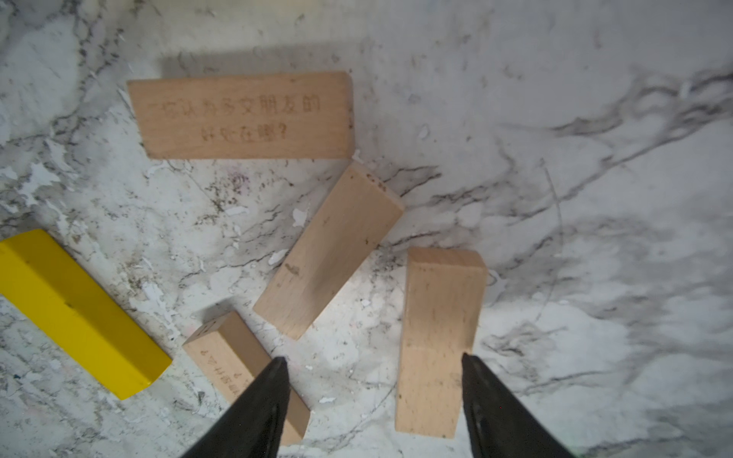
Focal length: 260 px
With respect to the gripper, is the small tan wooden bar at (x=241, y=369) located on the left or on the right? Left, that's it.
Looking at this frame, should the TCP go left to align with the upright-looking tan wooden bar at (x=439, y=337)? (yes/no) No
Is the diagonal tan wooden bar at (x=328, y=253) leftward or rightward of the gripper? Left for the diagonal tan wooden bar at (x=328, y=253).
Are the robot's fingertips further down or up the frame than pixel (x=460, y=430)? The robot's fingertips are further up in the frame.
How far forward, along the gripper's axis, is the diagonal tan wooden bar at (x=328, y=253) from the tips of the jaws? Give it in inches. It's 0.9 in.
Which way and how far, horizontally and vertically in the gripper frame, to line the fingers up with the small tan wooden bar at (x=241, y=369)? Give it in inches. To center the small tan wooden bar at (x=241, y=369) on the tool axis, the gripper moves 2.5 in to the left and 1.1 in down.
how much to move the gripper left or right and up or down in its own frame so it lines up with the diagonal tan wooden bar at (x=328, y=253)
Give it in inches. The gripper should go 0.6 in to the left and 1.4 in up.
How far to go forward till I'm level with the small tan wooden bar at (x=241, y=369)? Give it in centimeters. Approximately 2.1 cm.
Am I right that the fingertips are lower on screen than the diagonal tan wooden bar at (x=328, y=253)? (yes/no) Yes.
